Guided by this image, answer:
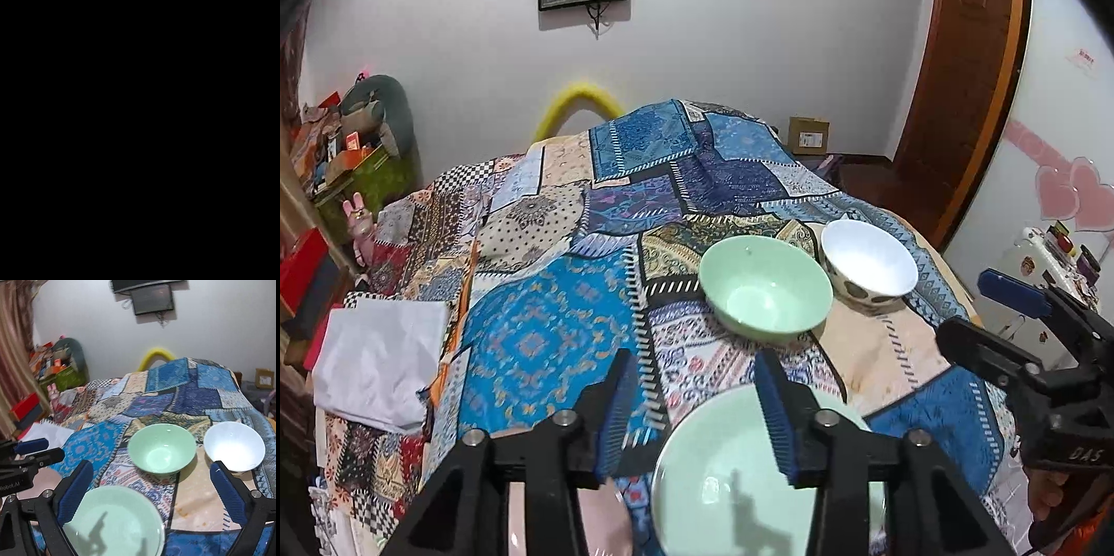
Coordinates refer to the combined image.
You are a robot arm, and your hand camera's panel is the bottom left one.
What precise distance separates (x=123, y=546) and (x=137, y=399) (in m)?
0.596

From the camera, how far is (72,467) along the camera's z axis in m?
0.378

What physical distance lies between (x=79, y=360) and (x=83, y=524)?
173.6 cm

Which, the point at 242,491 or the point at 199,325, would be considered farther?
the point at 199,325

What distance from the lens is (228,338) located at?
3.773 feet

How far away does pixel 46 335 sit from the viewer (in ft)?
5.297

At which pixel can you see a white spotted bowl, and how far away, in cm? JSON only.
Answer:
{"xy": [234, 447], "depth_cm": 29.8}

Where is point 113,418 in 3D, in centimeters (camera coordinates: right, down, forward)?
(-8.5, 0.2, 51.4)

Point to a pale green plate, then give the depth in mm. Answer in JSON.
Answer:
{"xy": [116, 530], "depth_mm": 208}

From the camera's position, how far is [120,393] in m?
0.812

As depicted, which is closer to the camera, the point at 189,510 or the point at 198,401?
the point at 189,510

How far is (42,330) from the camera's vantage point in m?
1.568

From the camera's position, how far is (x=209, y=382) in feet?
2.072

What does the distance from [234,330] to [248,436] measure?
1.404 m

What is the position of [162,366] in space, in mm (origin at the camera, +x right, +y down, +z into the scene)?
(139, -302, 835)

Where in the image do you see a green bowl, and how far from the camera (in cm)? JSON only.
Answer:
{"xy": [161, 448], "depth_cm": 35.9}

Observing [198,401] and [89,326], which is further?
[89,326]

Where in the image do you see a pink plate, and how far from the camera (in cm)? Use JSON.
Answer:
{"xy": [45, 476], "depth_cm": 31.5}

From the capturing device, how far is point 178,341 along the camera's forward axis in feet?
4.399

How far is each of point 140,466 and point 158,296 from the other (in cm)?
145.9

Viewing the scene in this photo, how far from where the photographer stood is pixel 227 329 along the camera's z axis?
1.098 m
